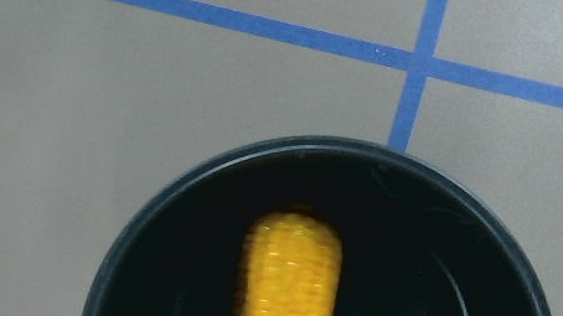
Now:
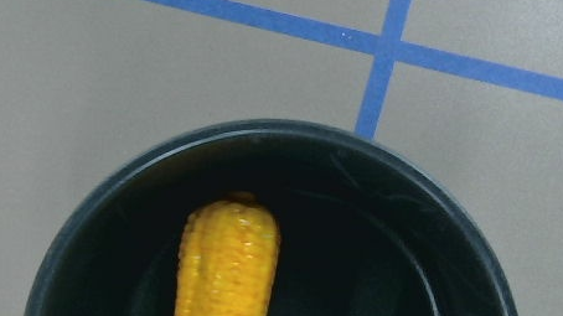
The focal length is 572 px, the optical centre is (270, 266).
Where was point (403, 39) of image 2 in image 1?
[435, 55]
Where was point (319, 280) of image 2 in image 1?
[353, 288]
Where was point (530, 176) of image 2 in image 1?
[559, 188]
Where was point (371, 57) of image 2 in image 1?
[404, 73]
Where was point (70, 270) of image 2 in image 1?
[123, 277]
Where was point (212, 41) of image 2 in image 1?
[251, 57]
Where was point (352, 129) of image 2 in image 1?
[386, 142]
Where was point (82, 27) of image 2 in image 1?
[126, 44]
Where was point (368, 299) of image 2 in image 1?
[401, 306]
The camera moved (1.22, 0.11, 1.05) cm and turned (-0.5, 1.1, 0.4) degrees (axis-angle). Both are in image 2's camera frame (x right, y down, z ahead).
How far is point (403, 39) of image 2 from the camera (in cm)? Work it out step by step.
In image 1: (435, 55)
Lens distortion: small
With the camera's turn undone = (435, 55) rotated by (0.5, -1.1, -0.4) degrees = (422, 49)
Parallax in x = 422 - 403 = 19 px
Pixels from centre = 422 - 270 = 152 px
Depth = (focal length * move right - pixels from centre * move ahead) / parallax = (572 * 1.22 - 152 * 1.05) / 19 = (697.84 - 159.6) / 19 = 538.24 / 19 = 28.3 cm
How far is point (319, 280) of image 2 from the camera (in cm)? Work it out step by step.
In image 1: (353, 288)
Lens distortion: small
With the camera's turn undone = (353, 288) rotated by (0.5, -1.1, -0.4) degrees = (342, 282)
Parallax in x = 342 - 319 = 23 px
Pixels from centre = 342 - 270 = 72 px
Depth = (focal length * move right - pixels from centre * move ahead) / parallax = (572 * 1.22 - 72 * 1.05) / 23 = (697.84 - 75.6) / 23 = 622.24 / 23 = 27.1 cm
